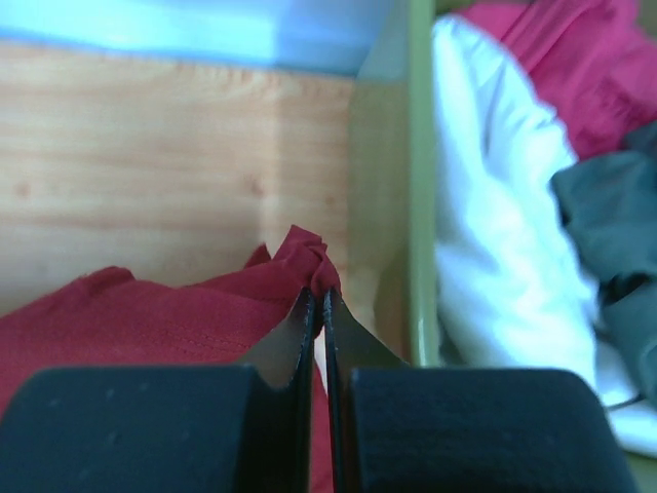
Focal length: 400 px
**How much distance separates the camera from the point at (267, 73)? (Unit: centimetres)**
29.1 centimetres.

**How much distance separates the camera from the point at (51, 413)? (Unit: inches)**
1.3 inches.

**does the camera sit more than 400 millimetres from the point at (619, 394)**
No.

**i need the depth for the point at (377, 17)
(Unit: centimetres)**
28.8 centimetres.

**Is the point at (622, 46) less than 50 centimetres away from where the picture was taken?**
Yes.

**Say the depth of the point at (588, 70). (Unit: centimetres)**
22.3 centimetres.

